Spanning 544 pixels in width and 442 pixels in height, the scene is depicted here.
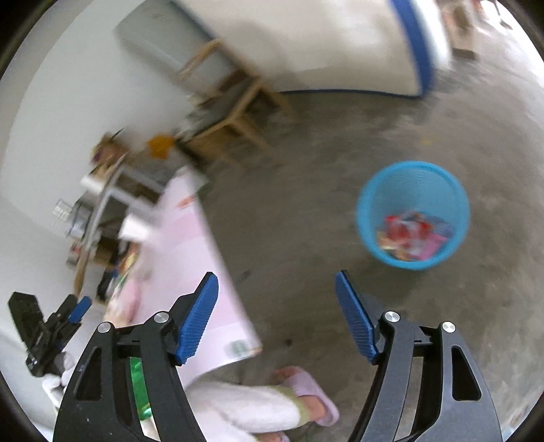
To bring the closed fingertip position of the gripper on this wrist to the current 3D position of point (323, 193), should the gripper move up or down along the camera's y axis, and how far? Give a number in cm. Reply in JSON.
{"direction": "up", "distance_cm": 15.4}

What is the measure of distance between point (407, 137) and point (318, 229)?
523mm

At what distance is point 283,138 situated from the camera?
117.3cm

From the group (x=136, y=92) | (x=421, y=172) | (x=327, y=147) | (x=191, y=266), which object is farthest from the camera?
(x=136, y=92)

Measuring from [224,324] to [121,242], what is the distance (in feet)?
5.850

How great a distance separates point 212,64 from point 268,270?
1.726m

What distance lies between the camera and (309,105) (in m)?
1.157

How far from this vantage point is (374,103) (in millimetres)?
842

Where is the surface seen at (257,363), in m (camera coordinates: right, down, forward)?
(-0.079, 0.521, 0.655)

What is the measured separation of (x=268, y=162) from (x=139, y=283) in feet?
3.018

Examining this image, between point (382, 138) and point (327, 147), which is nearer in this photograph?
point (382, 138)

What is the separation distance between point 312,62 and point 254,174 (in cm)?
73.3

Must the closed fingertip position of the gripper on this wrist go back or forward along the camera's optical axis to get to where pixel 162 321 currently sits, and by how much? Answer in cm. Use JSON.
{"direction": "back", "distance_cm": 6.2}

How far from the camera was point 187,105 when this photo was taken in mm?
1893

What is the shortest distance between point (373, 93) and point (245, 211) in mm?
934

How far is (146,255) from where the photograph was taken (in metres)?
0.490

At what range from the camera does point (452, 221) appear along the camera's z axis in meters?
0.358

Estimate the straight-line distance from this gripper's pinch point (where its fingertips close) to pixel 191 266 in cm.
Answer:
27.1

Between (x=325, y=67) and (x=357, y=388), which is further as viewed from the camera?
(x=325, y=67)

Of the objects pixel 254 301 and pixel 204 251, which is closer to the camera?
pixel 204 251

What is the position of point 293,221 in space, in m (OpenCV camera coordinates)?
(0.058, -0.007, 0.859)

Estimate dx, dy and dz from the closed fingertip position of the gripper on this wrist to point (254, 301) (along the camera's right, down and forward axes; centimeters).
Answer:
(-9.8, 27.4, 66.9)

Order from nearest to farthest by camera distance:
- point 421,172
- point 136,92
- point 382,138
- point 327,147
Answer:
point 421,172, point 382,138, point 327,147, point 136,92

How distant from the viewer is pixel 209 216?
1.298 m

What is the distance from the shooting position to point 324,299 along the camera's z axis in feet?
2.080

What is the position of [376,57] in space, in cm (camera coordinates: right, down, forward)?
(40.8, -69.0, 59.7)

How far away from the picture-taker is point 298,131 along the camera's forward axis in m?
1.109
